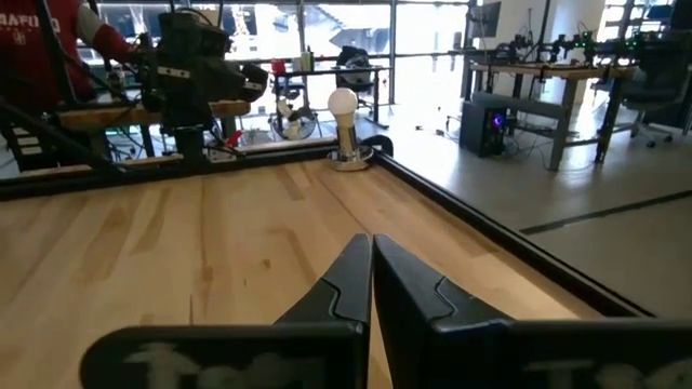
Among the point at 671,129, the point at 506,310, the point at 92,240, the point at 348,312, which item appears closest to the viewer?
the point at 348,312

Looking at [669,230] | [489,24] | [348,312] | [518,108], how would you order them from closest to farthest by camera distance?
[348,312] → [669,230] → [518,108] → [489,24]

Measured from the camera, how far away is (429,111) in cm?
487.6

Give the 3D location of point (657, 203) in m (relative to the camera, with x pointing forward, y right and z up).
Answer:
(2.355, 2.130, -0.085)

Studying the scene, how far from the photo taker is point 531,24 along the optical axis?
11.877 ft

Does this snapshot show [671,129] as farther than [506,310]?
Yes

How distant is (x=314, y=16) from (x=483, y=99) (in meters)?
2.39

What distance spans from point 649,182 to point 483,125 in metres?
1.35

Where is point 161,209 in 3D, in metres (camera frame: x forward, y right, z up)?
(0.560, -0.291, -0.028)

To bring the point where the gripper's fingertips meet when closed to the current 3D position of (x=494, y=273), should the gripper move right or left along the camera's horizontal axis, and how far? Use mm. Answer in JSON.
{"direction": "right", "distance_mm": 154}

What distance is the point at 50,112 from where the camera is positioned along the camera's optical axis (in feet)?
5.19

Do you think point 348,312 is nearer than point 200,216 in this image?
Yes

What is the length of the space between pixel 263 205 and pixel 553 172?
3.08 m

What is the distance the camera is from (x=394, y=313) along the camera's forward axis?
0.08 m

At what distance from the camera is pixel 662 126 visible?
3.98 m

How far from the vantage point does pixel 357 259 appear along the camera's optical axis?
8.5cm

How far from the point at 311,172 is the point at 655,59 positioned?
434.5cm

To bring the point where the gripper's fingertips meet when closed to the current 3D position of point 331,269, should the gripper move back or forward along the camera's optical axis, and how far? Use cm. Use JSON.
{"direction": "back", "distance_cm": 2.9}

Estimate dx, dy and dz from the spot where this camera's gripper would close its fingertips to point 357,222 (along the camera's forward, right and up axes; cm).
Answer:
(39.4, 0.9, -2.5)

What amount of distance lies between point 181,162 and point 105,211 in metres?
0.18

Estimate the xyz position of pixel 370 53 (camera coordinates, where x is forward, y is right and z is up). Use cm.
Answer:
(472.9, 35.8, 185.9)

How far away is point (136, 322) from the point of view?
32.9 centimetres

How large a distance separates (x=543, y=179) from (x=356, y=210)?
2.80 m

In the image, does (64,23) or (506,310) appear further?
(64,23)

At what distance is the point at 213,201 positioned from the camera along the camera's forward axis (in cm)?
58.2

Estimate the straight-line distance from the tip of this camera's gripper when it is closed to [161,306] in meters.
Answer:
0.32

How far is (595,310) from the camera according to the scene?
0.33m
